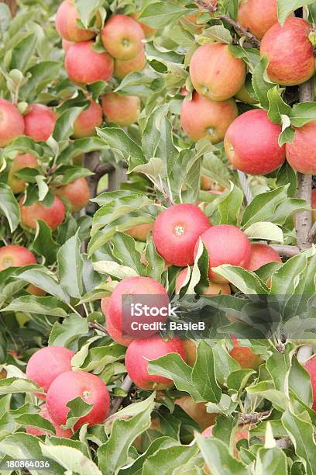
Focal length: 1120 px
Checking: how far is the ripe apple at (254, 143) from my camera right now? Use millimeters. 1351
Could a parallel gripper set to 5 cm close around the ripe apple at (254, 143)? nope
